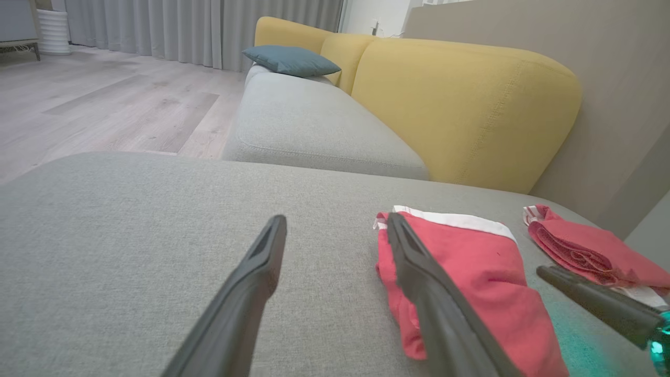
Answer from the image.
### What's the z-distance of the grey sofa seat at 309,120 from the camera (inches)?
28.8 inches

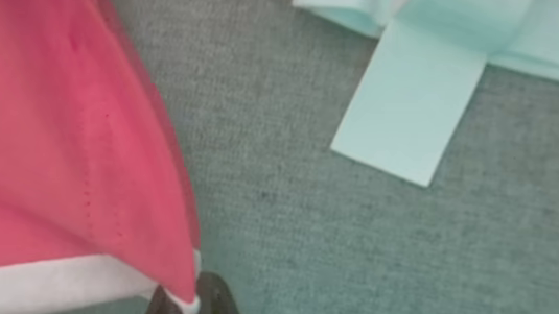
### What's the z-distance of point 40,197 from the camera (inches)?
5.1 inches

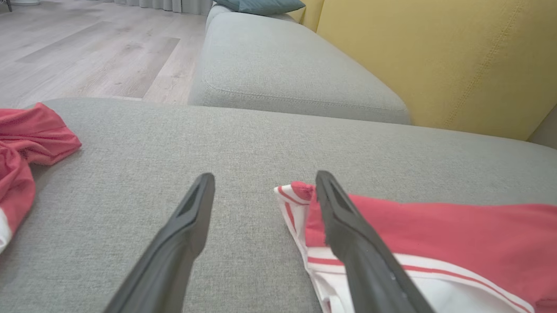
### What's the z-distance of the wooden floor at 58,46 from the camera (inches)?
58.2 inches

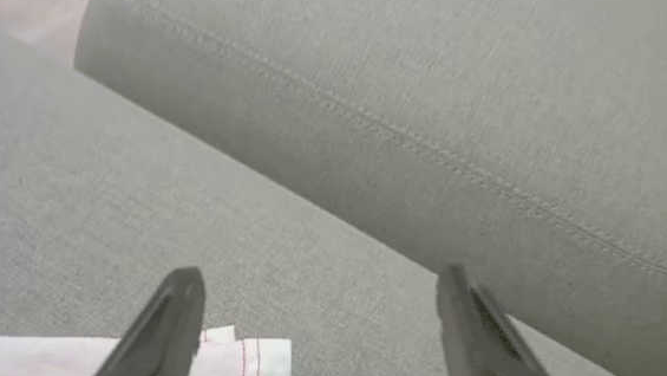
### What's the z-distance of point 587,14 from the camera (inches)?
20.0 inches

